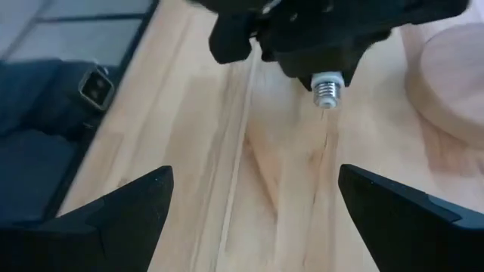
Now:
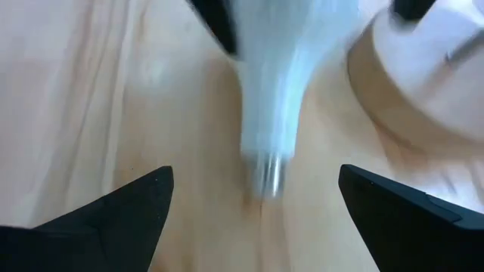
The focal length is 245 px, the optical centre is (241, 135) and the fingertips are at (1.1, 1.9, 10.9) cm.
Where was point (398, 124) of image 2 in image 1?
[439, 120]
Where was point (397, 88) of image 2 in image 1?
[434, 95]
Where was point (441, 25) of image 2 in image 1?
out of view
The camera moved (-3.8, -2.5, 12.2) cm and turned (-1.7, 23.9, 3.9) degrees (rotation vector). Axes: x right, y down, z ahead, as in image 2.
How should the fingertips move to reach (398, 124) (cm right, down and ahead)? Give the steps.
Match in image 1: (439, 120)
Lens distortion: small
With the camera's turn undone = (439, 120) rotated by (1.7, -23.9, -3.9) degrees = (306, 108)
Shift in x = 306 - 398 = -92 px
Pixels from centre = 306 - 241 = 65 px
Depth = (focal length * move right - pixels from centre * move ahead) / shift = (245 * (-3.8) - 65 * 12.2) / (-92) = (-931 - 793) / (-92) = -1724 / (-92) = 18.7 cm
Right of the camera ≈ 12.2 cm
Down from the camera ≈ -0.9 cm
Offset = (right, down, depth) - fingertips = (12.2, -0.9, 18.7) - (1.1, 1.9, 10.9) = (11.1, -2.8, 7.8) cm
Would closing now pinch that exact spot? no
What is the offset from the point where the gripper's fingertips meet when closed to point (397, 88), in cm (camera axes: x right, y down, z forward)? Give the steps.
Match in image 1: (434, 95)
Lens distortion: small
With the camera's turn undone = (434, 95) rotated by (1.7, -23.9, -3.9) degrees = (302, 88)
Shift in x = 302 - 397 = -95 px
Pixels from centre = 302 - 241 = 61 px
Depth = (focal length * move right - pixels from centre * move ahead) / shift = (245 * (-3.8) - 61 * 12.2) / (-95) = (-931 - 744.2) / (-95) = -1675.2 / (-95) = 17.6 cm
Right of the camera ≈ 11.3 cm
Down from the camera ≈ -3.5 cm
Offset = (right, down, depth) - fingertips = (11.3, -3.5, 17.6) - (1.1, 1.9, 10.9) = (10.2, -5.4, 6.7) cm
Would closing now pinch that exact spot? no
